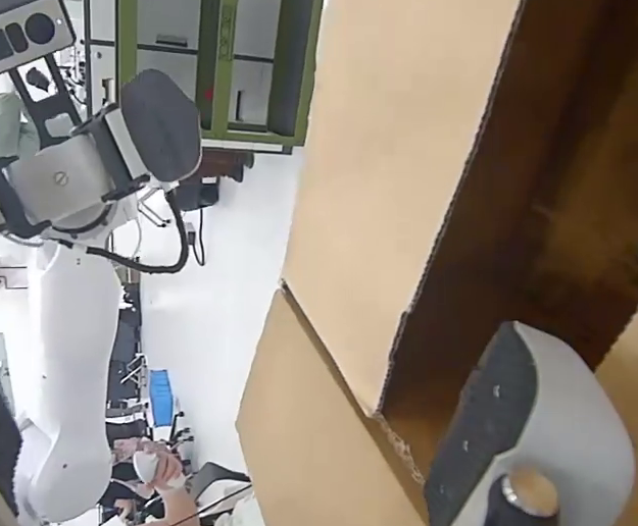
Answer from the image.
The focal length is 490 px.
Need to know the nearer one: the spot at pixel [295, 360] or the spot at pixel [200, 303]. the spot at pixel [295, 360]
Let me know the depth of the spot at pixel [74, 182]. I need it in inches. ~11.2 inches
Figure out whether the spot at pixel [365, 300] or the spot at pixel [74, 309] is nearer the camera. the spot at pixel [365, 300]
At what distance from the camera does the spot at pixel [300, 315] appear (inches)? ~10.7 inches
Give the depth of the spot at pixel [358, 16] relative to the camera. I need it in inches. ~8.2 inches
Between the spot at pixel [295, 360] and the spot at pixel [200, 303], how far is it (inches)? ~134.8 inches
